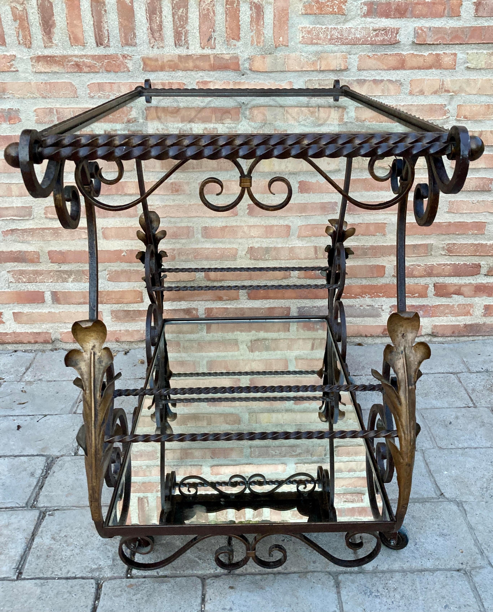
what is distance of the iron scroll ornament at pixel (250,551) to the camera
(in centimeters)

130.9 centimeters

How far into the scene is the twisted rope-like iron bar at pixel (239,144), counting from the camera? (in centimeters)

113.3 centimeters

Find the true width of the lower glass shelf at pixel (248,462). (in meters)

0.423 meters

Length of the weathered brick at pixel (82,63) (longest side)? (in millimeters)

206 millimeters

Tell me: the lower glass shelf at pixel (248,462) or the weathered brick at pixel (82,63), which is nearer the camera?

The lower glass shelf

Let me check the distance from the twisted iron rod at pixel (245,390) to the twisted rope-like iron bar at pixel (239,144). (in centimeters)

54.2 centimeters

